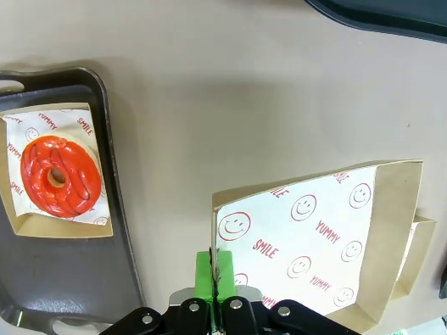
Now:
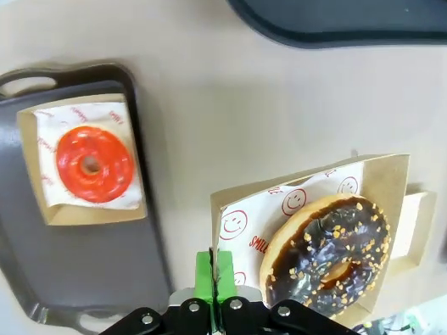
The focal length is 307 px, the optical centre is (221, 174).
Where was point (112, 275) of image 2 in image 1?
[84, 286]
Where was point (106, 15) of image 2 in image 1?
[78, 13]
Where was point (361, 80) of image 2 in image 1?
[361, 95]
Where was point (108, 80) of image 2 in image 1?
[79, 84]
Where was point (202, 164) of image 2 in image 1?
[177, 179]
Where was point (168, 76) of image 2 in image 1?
[142, 83]
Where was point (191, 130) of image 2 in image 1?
[166, 142]
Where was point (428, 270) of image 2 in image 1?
[419, 295]
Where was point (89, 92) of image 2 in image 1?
[58, 97]
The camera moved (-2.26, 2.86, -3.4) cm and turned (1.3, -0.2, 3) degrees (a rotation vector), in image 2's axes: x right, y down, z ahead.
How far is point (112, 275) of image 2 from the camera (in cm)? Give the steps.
In image 1: (84, 286)
Lens distortion: too large to triangulate
Depth by eye ≈ 41.5 cm
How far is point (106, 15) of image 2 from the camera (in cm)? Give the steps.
In image 1: (78, 13)
Lens distortion: too large to triangulate
Depth by eye ≈ 29.5 cm
